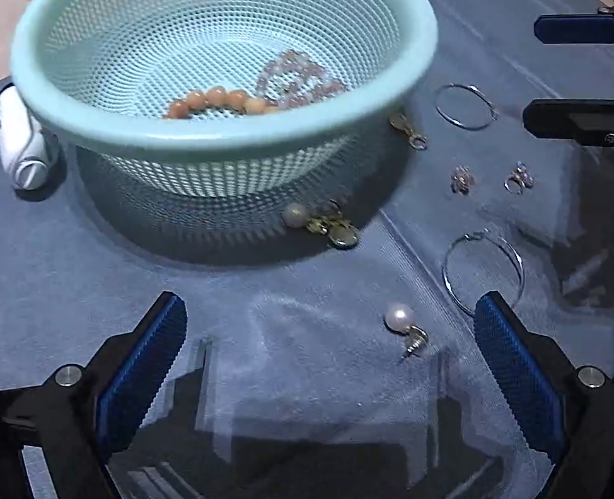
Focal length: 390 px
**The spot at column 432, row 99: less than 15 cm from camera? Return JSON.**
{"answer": false}

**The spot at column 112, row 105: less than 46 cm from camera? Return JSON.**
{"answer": true}

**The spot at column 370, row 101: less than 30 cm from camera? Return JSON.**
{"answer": true}

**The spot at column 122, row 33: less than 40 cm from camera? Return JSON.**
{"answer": true}

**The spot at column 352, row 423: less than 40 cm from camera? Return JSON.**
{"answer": true}

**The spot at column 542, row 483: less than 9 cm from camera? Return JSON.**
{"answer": false}

